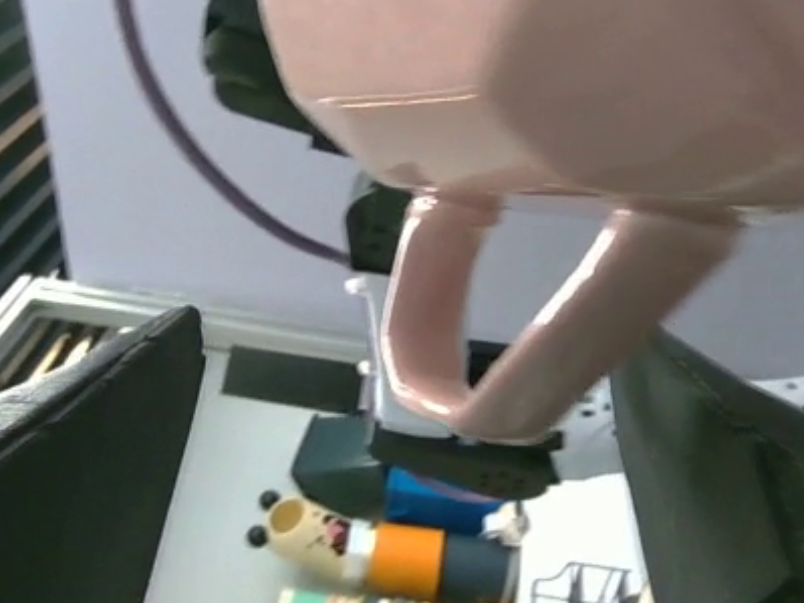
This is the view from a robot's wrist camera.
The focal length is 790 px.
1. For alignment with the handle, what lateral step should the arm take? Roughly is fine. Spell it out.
Three centimetres to the right
